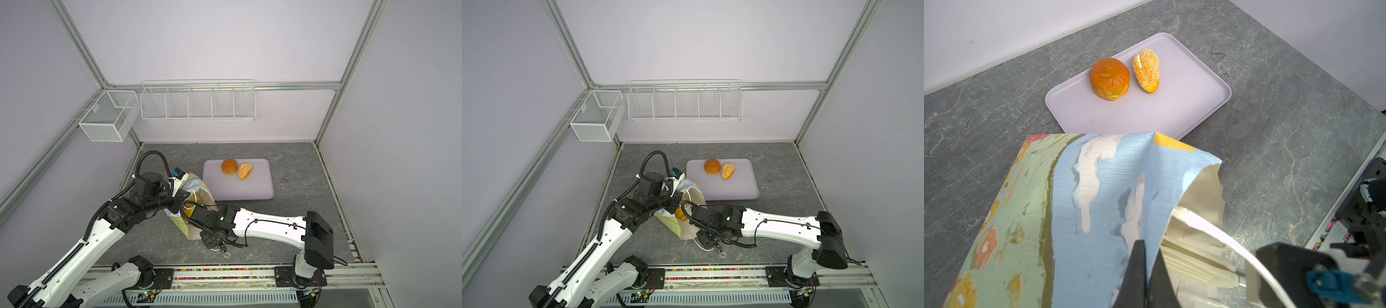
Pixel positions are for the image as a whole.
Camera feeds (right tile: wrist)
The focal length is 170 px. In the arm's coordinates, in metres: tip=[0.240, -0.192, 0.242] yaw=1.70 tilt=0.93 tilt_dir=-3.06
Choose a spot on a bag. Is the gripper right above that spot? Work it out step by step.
Bag: pixel (1080, 213)
Spot straight below the gripper: (1133, 246)
Error right in the image ≈ -0.052 m
Error up in the image ≈ 0.028 m
Image right, in the arm's axes = (cos(yaw), sin(yaw)) = (cos(1.70), sin(1.70)) = (-0.129, 0.992)
Image up, in the arm's axes = (-sin(yaw), cos(yaw)) = (-0.992, -0.129)
Move = error right * image right + error up * image up = -0.052 * (-0.129, 0.992) + 0.028 * (-0.992, -0.129) = (-0.021, -0.055) m
New position = tip + move = (0.240, -0.192) + (-0.021, -0.055) = (0.219, -0.247) m
Distance to move = sqrt((-0.021)^2 + (-0.055)^2) = 0.059 m
Lined up (within 0.02 m)? 0.059 >= 0.02, so no
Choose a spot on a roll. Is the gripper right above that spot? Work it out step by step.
Roll: pixel (1147, 70)
Spot straight below the gripper: (1133, 246)
Error right in the image ≈ 0.024 m
Error up in the image ≈ 0.332 m
Image right, in the arm's axes = (cos(yaw), sin(yaw)) = (cos(1.70), sin(1.70)) = (-0.129, 0.992)
Image up, in the arm's axes = (-sin(yaw), cos(yaw)) = (-0.992, -0.129)
Move = error right * image right + error up * image up = 0.024 * (-0.129, 0.992) + 0.332 * (-0.992, -0.129) = (-0.332, -0.019) m
New position = tip + move = (0.240, -0.192) + (-0.332, -0.019) = (-0.092, -0.211) m
Distance to move = sqrt((-0.332)^2 + (-0.019)^2) = 0.333 m
Lined up (within 0.02 m)? 0.333 >= 0.02, so no
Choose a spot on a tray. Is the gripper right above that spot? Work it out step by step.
Tray: pixel (1186, 111)
Spot straight below the gripper: (1133, 246)
Error right in the image ≈ 0.121 m
Error up in the image ≈ 0.264 m
Image right, in the arm's axes = (cos(yaw), sin(yaw)) = (cos(1.70), sin(1.70)) = (-0.129, 0.992)
Image up, in the arm's axes = (-sin(yaw), cos(yaw)) = (-0.992, -0.129)
Move = error right * image right + error up * image up = 0.121 * (-0.129, 0.992) + 0.264 * (-0.992, -0.129) = (-0.277, 0.086) m
New position = tip + move = (0.240, -0.192) + (-0.277, 0.086) = (-0.037, -0.106) m
Distance to move = sqrt((-0.277)^2 + 0.086^2) = 0.290 m
Lined up (within 0.02 m)? 0.290 >= 0.02, so no
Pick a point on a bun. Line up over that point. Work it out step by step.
Bun: pixel (1109, 78)
Spot straight below the gripper: (1133, 246)
Error right in the image ≈ -0.057 m
Error up in the image ≈ 0.305 m
Image right, in the arm's axes = (cos(yaw), sin(yaw)) = (cos(1.70), sin(1.70)) = (-0.129, 0.992)
Image up, in the arm's axes = (-sin(yaw), cos(yaw)) = (-0.992, -0.129)
Move = error right * image right + error up * image up = -0.057 * (-0.129, 0.992) + 0.305 * (-0.992, -0.129) = (-0.295, -0.096) m
New position = tip + move = (0.240, -0.192) + (-0.295, -0.096) = (-0.055, -0.288) m
Distance to move = sqrt((-0.295)^2 + (-0.096)^2) = 0.310 m
Lined up before moving (within 0.02 m)? 0.310 >= 0.02, so no
